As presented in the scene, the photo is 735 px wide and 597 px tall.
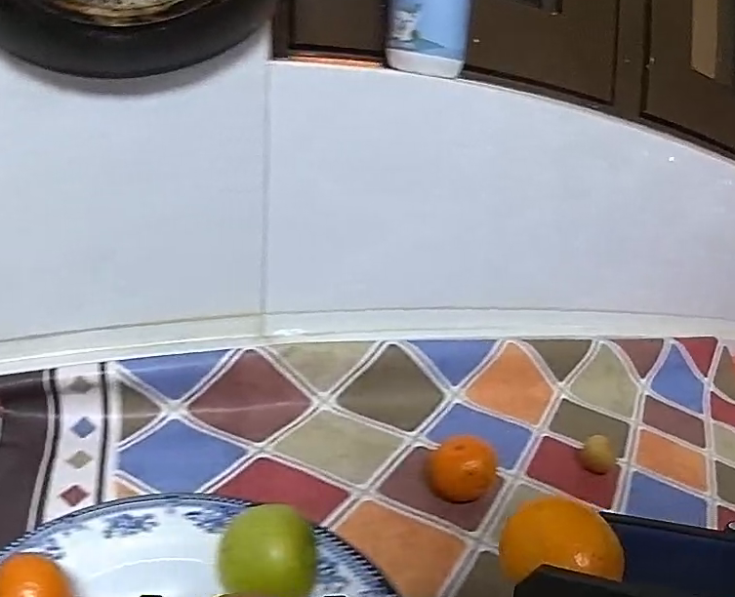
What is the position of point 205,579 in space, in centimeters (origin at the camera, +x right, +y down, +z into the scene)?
(-7.6, 13.4, 25.7)

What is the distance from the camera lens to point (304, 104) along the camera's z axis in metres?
0.401

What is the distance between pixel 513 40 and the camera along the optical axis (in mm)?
518

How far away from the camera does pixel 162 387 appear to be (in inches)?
15.51

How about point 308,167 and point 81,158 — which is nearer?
point 81,158

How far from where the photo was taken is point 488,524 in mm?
334

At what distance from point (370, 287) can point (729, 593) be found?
36.4 cm

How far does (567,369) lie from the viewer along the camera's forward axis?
1.703ft

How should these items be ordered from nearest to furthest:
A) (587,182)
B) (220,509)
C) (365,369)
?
(220,509)
(365,369)
(587,182)

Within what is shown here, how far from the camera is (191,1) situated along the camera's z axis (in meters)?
0.315

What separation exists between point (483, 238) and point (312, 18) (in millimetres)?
223

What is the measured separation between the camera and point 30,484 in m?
0.308

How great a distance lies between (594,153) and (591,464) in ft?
0.895

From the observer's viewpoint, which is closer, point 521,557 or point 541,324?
point 521,557

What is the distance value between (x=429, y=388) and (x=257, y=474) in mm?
170

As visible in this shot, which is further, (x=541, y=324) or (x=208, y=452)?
(x=541, y=324)

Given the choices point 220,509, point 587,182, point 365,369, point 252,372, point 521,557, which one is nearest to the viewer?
point 521,557

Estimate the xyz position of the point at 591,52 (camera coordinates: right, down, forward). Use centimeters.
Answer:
(23.4, -26.1, 55.1)

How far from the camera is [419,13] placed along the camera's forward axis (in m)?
0.422

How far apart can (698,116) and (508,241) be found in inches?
14.29

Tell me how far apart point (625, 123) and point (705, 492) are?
323 mm

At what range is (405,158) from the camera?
44.3 centimetres

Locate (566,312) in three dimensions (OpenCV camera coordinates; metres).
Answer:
(0.189, 0.005, 0.551)
